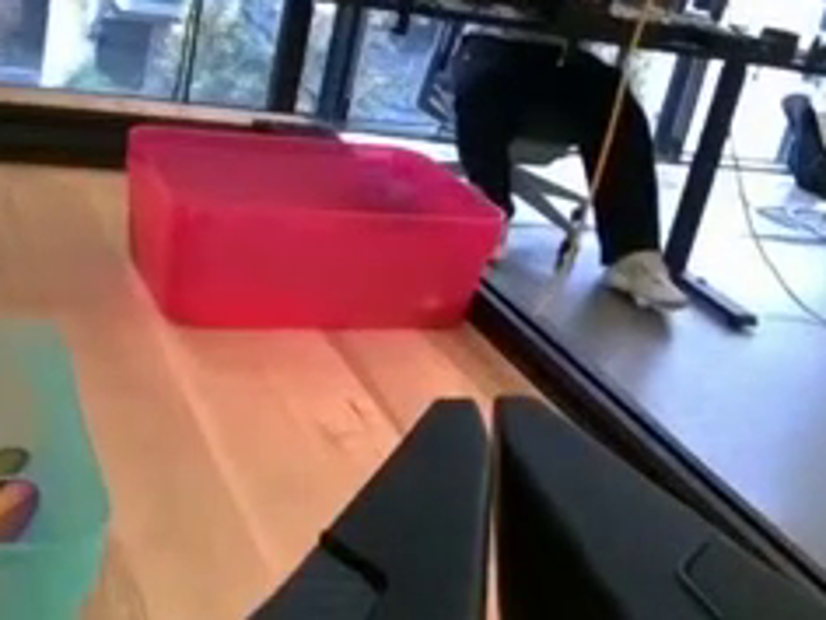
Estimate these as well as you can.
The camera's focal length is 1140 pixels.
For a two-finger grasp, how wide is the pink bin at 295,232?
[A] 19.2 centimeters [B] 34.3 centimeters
[A] 19.2 centimeters
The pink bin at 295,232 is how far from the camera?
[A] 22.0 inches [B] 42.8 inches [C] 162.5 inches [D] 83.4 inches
[A] 22.0 inches
